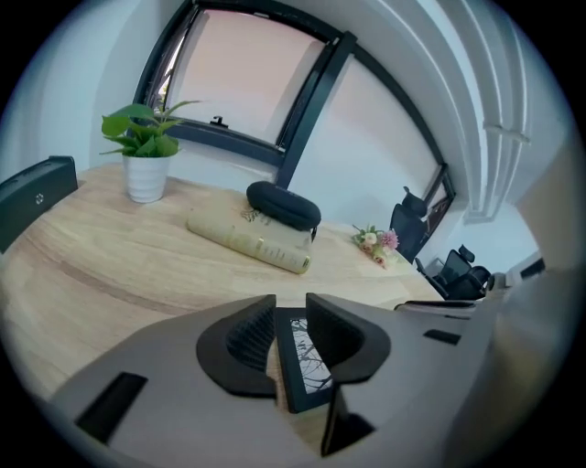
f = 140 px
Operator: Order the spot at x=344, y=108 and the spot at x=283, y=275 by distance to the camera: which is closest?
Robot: the spot at x=283, y=275
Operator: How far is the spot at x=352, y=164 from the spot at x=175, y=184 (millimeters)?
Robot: 1004 mm
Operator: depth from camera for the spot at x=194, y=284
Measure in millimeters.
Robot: 144 mm
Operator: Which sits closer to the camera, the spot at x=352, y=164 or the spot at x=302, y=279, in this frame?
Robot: the spot at x=302, y=279
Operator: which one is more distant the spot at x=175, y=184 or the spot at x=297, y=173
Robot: the spot at x=297, y=173
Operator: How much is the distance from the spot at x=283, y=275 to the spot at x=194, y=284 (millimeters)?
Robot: 132 mm
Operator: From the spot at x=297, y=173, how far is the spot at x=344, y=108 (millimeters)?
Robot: 518 mm
